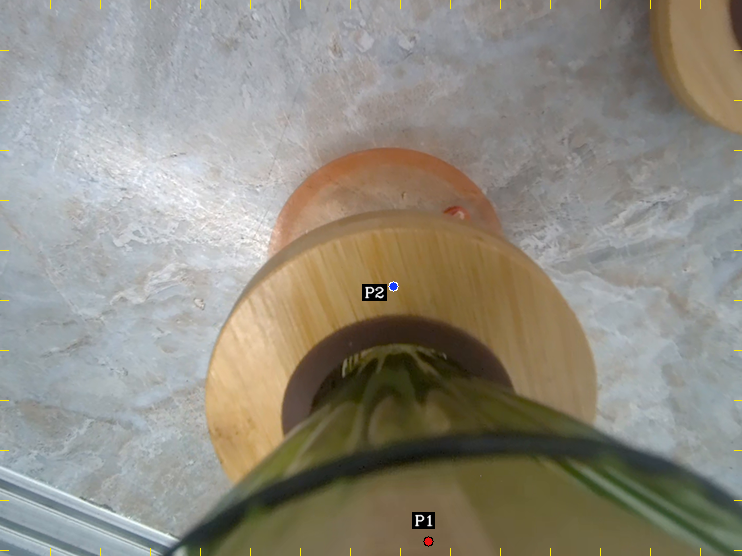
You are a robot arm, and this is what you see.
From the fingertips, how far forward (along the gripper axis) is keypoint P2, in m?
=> Approximately 0.022 m.
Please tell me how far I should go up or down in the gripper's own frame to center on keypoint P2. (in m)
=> 0.028 m up.
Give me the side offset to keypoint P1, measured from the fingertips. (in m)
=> 0.006 m to the right.
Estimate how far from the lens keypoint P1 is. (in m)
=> Approximately 0.044 m.
